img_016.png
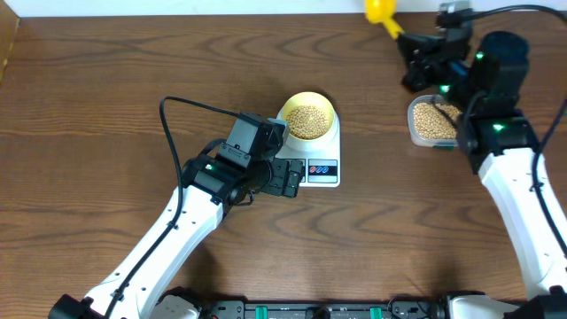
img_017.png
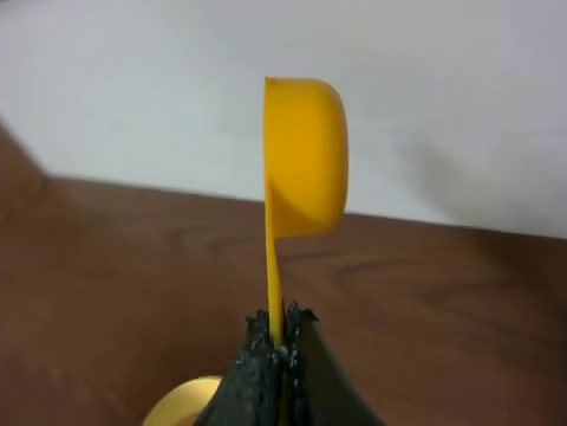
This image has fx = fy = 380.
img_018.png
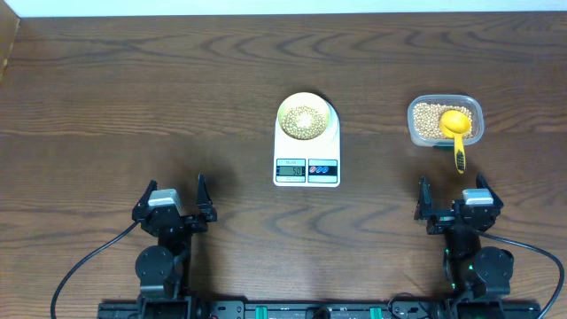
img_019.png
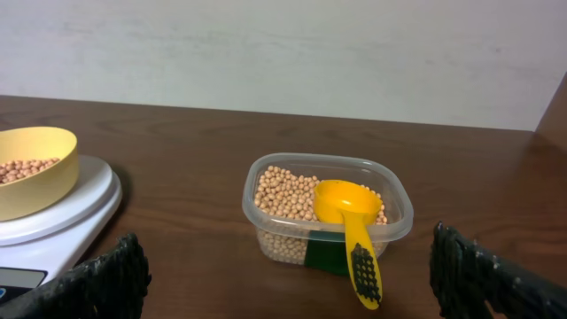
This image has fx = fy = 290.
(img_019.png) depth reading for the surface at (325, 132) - 56 centimeters
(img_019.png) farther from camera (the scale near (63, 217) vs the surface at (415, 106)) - The surface at (415, 106)
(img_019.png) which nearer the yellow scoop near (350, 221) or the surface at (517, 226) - The yellow scoop near (350, 221)
